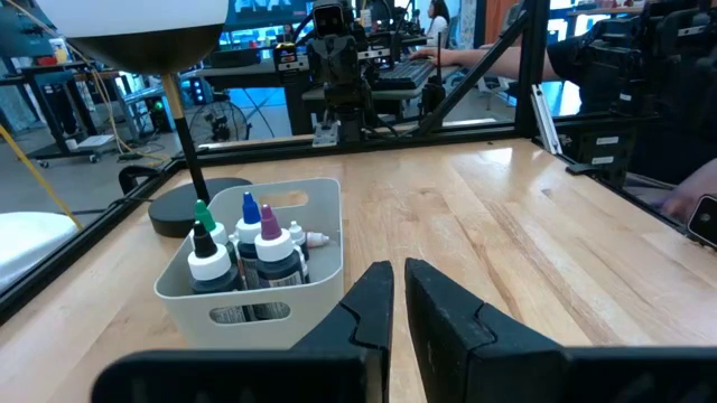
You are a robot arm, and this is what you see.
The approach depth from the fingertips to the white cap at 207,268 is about 13 centimeters.
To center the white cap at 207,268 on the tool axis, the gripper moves 12 centimeters left and 7 centimeters down.
